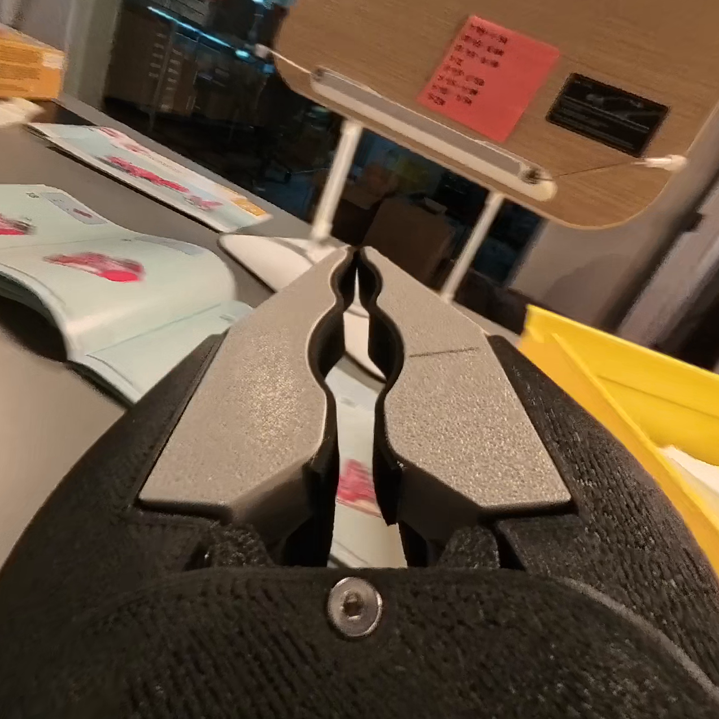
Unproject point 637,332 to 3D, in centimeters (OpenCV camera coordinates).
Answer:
(226.5, -26.7, 371.3)

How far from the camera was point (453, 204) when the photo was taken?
396.4cm

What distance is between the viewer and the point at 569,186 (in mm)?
307

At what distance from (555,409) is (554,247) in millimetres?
4064

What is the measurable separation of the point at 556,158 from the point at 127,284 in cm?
29.6

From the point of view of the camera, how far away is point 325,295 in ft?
0.353

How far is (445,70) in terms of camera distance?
1.071 feet

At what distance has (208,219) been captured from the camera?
1.393ft

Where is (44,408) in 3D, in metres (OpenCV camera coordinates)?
(-0.130, 0.017, 0.193)

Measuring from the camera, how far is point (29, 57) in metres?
0.470

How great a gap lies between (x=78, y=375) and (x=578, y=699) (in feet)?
0.739

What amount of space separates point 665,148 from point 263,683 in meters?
0.368

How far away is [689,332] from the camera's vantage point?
96.23 inches

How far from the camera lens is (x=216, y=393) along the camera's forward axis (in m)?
0.084

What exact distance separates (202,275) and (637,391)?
28.3 cm

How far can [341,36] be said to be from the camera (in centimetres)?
34.9

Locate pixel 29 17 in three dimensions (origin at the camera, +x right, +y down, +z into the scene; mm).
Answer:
(-2109, -2193, 2575)

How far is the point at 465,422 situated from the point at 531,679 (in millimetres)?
36
